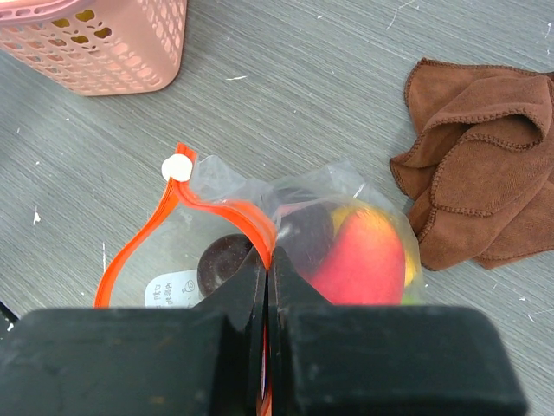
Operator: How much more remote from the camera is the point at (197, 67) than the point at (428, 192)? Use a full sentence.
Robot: With the point at (428, 192) set to zero depth, the point at (197, 67) sits at 0.092 meters.
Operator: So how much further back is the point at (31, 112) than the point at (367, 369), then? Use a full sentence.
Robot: The extra depth of the point at (31, 112) over the point at (367, 369) is 0.405 meters.
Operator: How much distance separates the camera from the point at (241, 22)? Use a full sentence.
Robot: The image puts the point at (241, 22) at a depth of 0.418 meters.
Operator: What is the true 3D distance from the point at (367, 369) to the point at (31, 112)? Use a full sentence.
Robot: The point at (367, 369) and the point at (31, 112) sit about 0.536 meters from each other.
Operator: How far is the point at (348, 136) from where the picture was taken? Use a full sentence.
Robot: From the lens, the point at (348, 136) is about 0.372 meters away.
